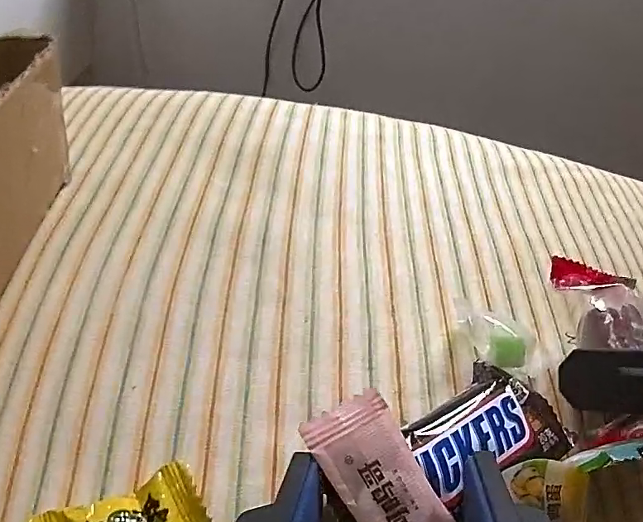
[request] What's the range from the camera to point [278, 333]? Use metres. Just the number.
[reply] 0.160
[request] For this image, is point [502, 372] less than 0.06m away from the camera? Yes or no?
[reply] no
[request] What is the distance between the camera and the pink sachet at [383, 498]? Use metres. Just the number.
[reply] 0.106
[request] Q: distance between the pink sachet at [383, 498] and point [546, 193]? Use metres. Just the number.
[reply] 0.195
